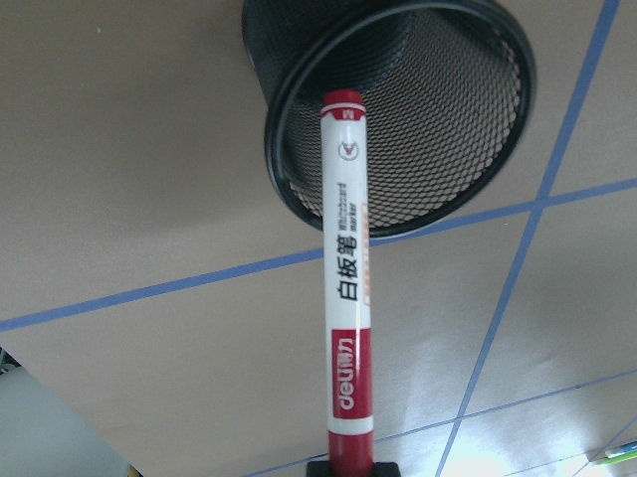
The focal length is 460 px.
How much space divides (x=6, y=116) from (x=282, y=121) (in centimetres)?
16.2

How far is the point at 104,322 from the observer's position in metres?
0.345

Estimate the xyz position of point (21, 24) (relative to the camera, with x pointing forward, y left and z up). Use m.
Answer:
(0.196, 0.127, 0.093)

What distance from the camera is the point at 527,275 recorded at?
1.381 feet

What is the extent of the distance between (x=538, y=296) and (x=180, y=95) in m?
0.381

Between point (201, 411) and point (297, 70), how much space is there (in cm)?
42.4

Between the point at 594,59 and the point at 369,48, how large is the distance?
0.144 m

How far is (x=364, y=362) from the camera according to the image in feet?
0.467

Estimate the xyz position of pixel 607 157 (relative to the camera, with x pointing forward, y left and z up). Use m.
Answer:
(0.331, -0.208, 0.060)

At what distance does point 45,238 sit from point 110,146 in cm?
8.1

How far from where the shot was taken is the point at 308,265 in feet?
1.141

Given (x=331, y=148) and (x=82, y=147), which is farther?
(x=82, y=147)

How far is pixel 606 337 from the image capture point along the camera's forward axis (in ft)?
1.814

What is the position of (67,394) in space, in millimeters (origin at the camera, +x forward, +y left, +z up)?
(400, 218, -134)

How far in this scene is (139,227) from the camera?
288 mm

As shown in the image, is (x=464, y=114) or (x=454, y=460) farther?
(x=454, y=460)

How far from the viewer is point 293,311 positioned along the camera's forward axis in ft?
1.261

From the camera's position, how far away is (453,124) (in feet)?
0.635

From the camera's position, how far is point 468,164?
0.186 meters

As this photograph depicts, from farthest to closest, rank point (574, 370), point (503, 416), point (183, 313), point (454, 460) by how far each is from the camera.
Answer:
point (454, 460) > point (503, 416) > point (574, 370) > point (183, 313)

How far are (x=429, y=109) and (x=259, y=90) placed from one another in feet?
0.295

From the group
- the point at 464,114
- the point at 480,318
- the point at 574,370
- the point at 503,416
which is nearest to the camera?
the point at 464,114

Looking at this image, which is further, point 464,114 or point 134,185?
point 134,185
